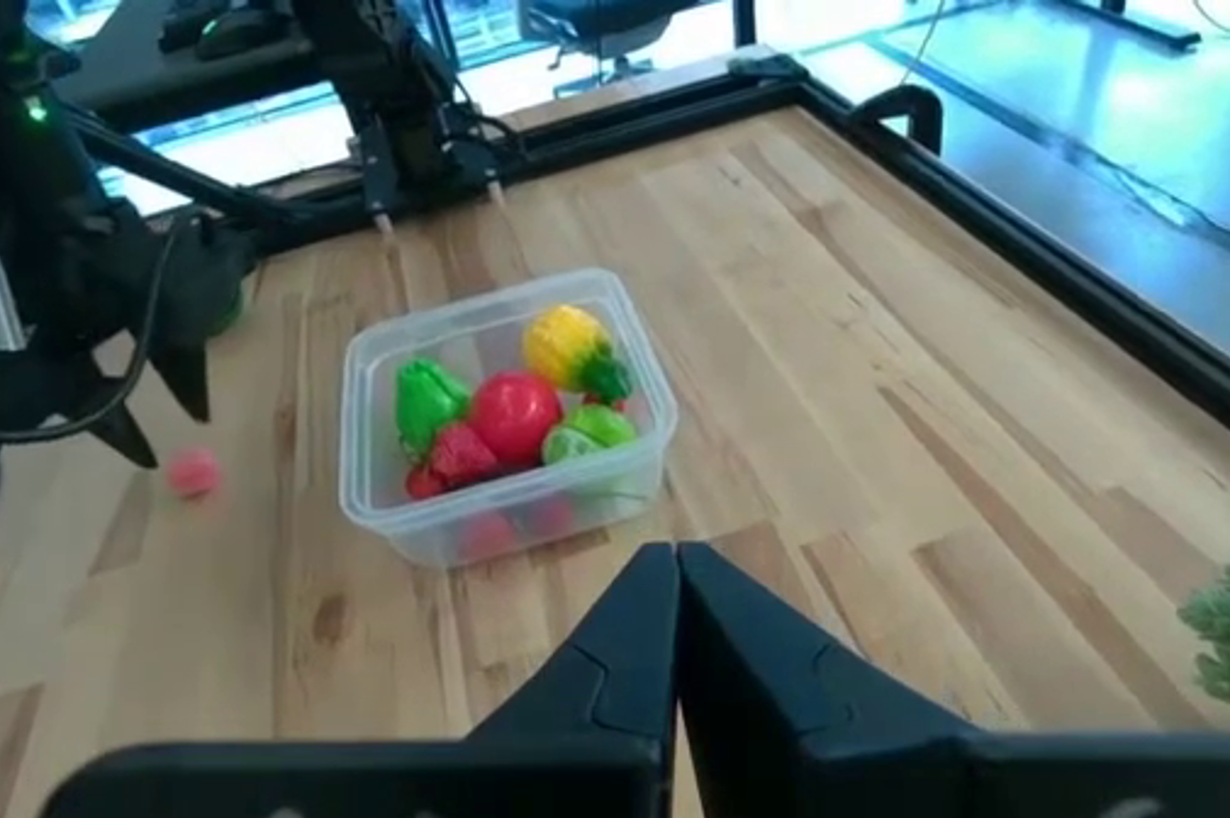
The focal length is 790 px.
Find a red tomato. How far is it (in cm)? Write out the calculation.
Pixel: (512, 412)
Edges: (494, 454), (532, 375)
Size in the image = √((532 − 494)² + (454 − 375)²) = 88 px
True size ≈ 4.9 cm
Distance = focal length × true size / size in the image = 790 × 4.9 / 88 = 44.0 cm
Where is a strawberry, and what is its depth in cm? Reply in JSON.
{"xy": [463, 463], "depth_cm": 43.5}
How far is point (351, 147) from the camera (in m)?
0.80
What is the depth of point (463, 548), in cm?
40.8
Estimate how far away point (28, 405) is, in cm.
34.6
